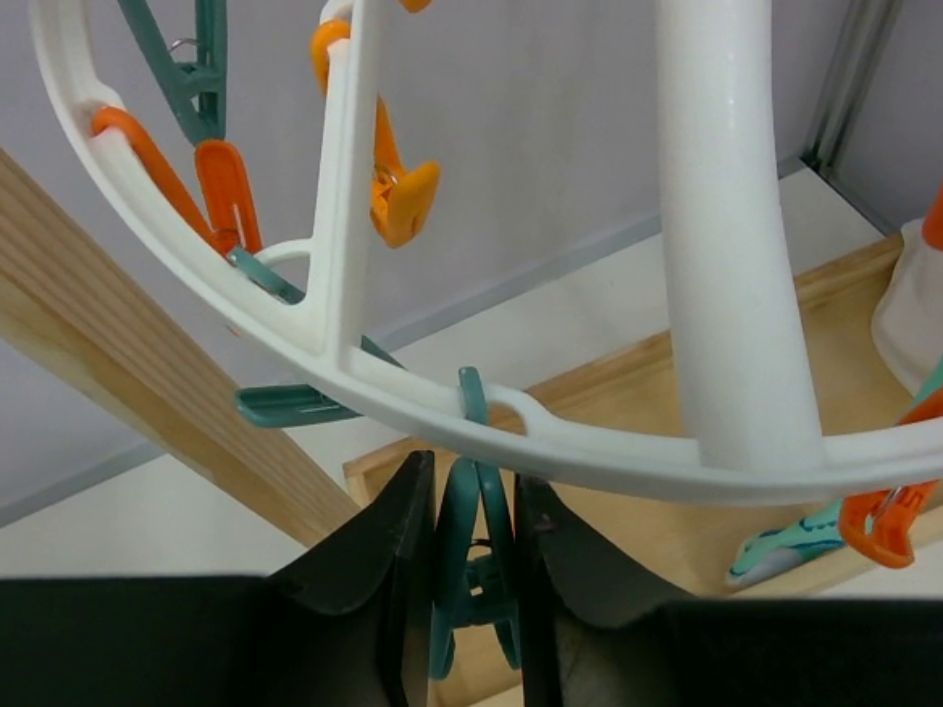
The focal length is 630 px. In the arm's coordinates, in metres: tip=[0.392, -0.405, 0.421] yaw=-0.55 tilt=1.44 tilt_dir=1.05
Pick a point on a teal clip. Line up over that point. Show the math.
Teal clip: pixel (469, 581)
Spot straight below the gripper: (566, 688)
Error right in the image ≈ 0.002 m
Error up in the image ≈ -0.030 m (as if seen from straight overhead; perspective puts the point's pixel above the landing spot)
Image right, in the arm's axes = (cos(yaw), sin(yaw)) = (cos(-0.55), sin(-0.55)) = (0.853, -0.523)
Image up, in the arm's axes = (-sin(yaw), cos(yaw)) = (0.523, 0.853)
Move = error right × image right + error up × image up = 0.002 × (0.853, -0.523) + (-0.030) × (0.523, 0.853) = (-0.014, -0.027) m
Target = tip + move = (0.392, -0.405) + (-0.014, -0.027) = (0.378, -0.432) m
Distance to move = √((-0.014)² + (-0.027)²) = 0.030 m
Lined up before moving (within 0.02 m)? 0.030 ≥ 0.02, so no
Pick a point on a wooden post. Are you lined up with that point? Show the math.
Wooden post: pixel (89, 307)
Spot straight below the gripper: (566, 688)
Error right in the image ≈ -0.109 m
Error up in the image ≈ 0.051 m
Image right, in the arm's axes = (cos(yaw), sin(yaw)) = (cos(-0.55), sin(-0.55)) = (0.853, -0.523)
Image up, in the arm's axes = (-sin(yaw), cos(yaw)) = (0.523, 0.853)
Move = error right × image right + error up × image up = -0.109 × (0.853, -0.523) + 0.051 × (0.523, 0.853) = (-0.066, 0.101) m
Target = tip + move = (0.392, -0.405) + (-0.066, 0.101) = (0.326, -0.304) m
Distance to move = √((-0.066)² + 0.101²) = 0.121 m
Lined up (within 0.02 m)? 0.121 ≥ 0.02, so no
